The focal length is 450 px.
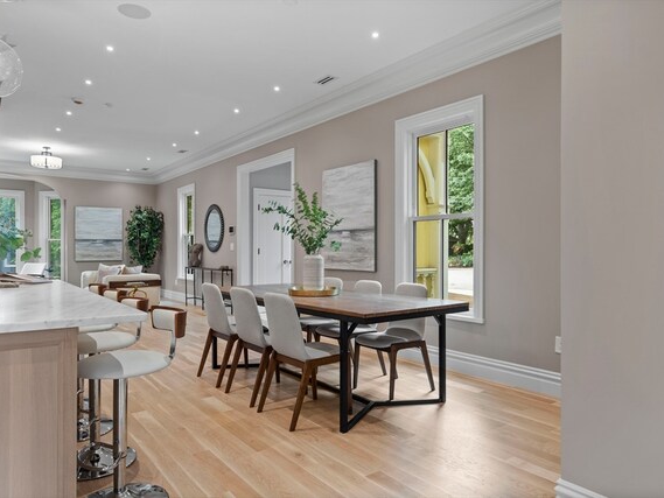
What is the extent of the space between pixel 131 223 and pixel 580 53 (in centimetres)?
1006

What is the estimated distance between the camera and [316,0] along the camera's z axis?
3.25 m

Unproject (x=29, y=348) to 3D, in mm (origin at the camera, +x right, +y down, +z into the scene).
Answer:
(-1016, 333, 1512)

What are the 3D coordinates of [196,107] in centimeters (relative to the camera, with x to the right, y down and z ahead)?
(-175, -182, 581)

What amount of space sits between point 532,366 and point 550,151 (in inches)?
64.1

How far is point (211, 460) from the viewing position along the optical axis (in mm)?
2322

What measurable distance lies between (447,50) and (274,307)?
9.12 feet

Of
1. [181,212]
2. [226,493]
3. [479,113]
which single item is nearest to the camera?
[226,493]

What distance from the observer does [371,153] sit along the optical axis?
16.0ft

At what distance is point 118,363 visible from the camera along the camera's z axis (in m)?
1.84

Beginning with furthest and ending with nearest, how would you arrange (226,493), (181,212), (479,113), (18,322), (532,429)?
(181,212)
(479,113)
(532,429)
(226,493)
(18,322)

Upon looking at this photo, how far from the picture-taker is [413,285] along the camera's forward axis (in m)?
3.67

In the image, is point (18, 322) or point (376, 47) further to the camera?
point (376, 47)

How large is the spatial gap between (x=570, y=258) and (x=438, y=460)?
4.08 ft

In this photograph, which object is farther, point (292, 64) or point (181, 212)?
point (181, 212)

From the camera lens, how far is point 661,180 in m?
1.53

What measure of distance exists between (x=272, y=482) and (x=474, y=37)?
3.58 meters

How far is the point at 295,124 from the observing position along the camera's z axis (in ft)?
19.7

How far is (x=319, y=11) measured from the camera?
339 cm

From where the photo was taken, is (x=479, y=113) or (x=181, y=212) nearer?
(x=479, y=113)

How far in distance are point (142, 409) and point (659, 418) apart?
9.52 feet

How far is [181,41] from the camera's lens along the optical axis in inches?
153

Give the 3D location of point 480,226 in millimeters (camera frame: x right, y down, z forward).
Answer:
(1263, -189, 3837)
